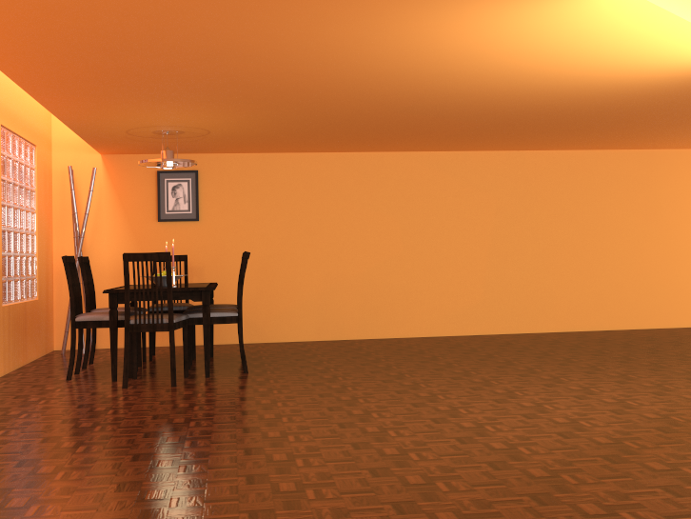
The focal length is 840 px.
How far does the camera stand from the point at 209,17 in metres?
3.35

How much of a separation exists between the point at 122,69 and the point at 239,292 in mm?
1866

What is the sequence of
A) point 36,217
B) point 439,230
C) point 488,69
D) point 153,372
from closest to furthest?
point 488,69, point 153,372, point 36,217, point 439,230

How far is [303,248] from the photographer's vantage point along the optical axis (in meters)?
7.67

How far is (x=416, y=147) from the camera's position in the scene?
7497 mm

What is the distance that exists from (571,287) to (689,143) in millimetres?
1691

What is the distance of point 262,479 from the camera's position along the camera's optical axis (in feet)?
9.35

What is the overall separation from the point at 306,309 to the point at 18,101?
3.02 meters

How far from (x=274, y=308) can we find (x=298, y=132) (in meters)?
1.85

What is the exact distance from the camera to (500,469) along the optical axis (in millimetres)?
2913

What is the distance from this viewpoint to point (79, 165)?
7.40m

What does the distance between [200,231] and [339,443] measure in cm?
446

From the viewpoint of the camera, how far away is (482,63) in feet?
14.1

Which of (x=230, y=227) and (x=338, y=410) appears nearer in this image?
(x=338, y=410)

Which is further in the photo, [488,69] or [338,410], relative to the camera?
[488,69]

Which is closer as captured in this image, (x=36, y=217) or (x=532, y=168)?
(x=36, y=217)

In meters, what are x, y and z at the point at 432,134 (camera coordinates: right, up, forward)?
(0.70, 1.00, 6.77)

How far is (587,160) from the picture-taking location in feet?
26.4

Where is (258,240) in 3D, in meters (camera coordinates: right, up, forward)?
(-0.79, 0.17, 7.61)

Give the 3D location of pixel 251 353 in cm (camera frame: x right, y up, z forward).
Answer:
(-75, -75, 674)

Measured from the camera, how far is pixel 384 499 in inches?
102

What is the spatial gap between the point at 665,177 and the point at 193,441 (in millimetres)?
6149

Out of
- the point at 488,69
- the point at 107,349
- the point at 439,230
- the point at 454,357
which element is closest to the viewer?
the point at 488,69
